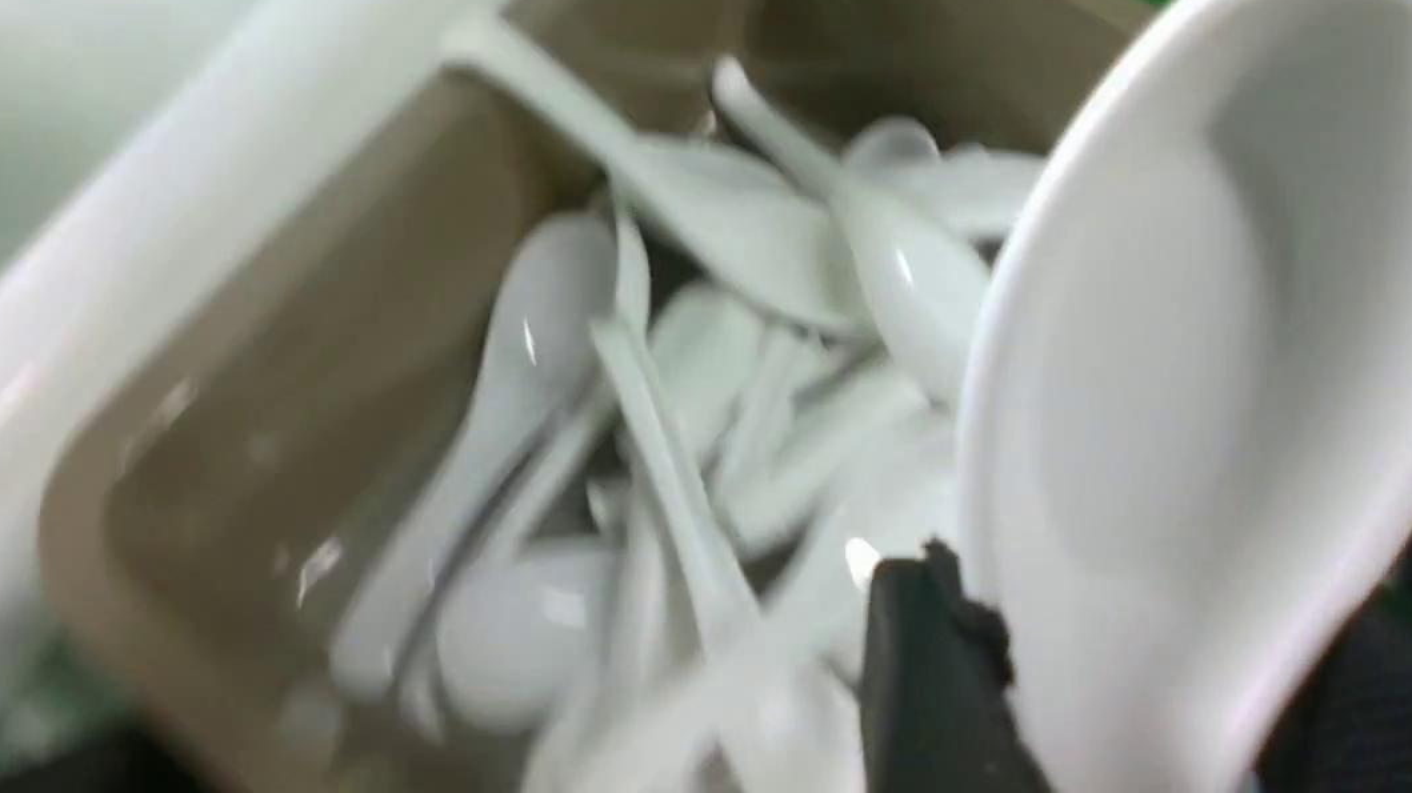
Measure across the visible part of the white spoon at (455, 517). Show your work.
Actual size: about 15.2 cm
Edge pixels: (369, 698), (598, 221)
Size in pixels = sqrt((598 - 369)^2 + (698 - 221)^2) = 529 px
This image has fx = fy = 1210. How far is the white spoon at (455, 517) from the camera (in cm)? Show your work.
Distance from the camera = focal length * actual size / size in pixels = 1210 * 15.2 / 529 = 34.8 cm
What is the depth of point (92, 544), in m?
0.256
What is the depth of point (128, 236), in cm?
23.3
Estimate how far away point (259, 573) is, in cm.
33.1
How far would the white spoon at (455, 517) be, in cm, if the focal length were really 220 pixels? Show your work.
Distance from the camera = focal length * actual size / size in pixels = 220 * 15.2 / 529 = 6.3 cm
